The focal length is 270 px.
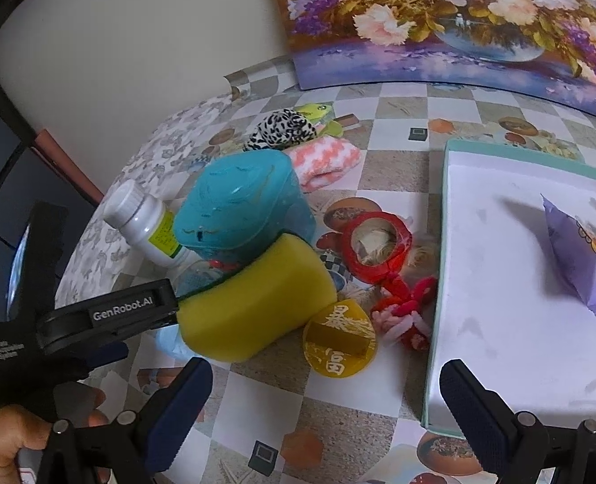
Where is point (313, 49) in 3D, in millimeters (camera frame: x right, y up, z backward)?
(15, 313, -362)

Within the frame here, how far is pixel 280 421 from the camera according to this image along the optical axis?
0.16 metres

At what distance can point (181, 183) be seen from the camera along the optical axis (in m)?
0.39

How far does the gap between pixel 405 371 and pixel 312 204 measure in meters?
0.17

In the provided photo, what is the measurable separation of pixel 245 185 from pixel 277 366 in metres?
0.13

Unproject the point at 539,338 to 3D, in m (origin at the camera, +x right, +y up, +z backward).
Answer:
(0.163, -0.059, -0.122)

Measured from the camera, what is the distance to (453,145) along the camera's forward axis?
0.684ft

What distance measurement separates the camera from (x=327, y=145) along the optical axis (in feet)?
0.74

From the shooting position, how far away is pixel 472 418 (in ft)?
0.20

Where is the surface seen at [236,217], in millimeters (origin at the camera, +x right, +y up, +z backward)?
(-37, 15, -160)

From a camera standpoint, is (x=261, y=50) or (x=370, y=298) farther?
(x=261, y=50)

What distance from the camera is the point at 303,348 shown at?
0.565 ft

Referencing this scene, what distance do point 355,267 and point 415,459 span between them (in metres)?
0.14

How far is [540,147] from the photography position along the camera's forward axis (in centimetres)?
20.1

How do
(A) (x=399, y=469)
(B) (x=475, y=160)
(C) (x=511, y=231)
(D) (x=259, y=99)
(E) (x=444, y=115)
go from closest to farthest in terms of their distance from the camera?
(A) (x=399, y=469) → (C) (x=511, y=231) → (B) (x=475, y=160) → (E) (x=444, y=115) → (D) (x=259, y=99)

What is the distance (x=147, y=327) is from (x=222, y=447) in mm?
116

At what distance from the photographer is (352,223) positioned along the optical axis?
0.21m

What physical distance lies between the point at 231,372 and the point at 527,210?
0.937ft

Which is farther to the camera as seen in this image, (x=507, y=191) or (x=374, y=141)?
(x=374, y=141)

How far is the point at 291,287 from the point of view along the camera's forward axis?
148 mm

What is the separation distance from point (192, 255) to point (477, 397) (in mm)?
288

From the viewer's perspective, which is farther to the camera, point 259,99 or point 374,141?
point 259,99

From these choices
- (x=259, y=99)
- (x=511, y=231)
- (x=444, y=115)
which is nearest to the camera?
(x=511, y=231)
